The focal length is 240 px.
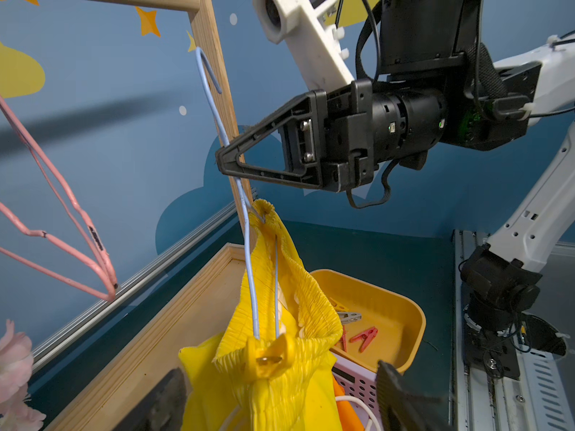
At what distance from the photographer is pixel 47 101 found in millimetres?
449

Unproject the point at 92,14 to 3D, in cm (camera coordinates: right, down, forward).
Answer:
(-39.2, -37.5, 49.8)

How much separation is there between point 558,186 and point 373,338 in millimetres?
344

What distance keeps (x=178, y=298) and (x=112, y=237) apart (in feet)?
0.71

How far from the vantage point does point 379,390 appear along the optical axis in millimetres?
84

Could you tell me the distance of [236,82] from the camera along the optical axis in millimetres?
793

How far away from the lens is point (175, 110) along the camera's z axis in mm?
687

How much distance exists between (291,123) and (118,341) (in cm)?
60.1

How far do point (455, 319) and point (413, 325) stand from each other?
0.11 meters

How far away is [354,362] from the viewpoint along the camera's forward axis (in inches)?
13.70

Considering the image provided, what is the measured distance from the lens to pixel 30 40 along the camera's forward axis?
424 mm

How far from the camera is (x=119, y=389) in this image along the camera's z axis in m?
0.41

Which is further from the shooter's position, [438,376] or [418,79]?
[438,376]

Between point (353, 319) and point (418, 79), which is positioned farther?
point (353, 319)

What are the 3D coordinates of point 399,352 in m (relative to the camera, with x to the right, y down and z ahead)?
(0.198, 0.230, 0.423)

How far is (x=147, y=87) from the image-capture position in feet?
2.00

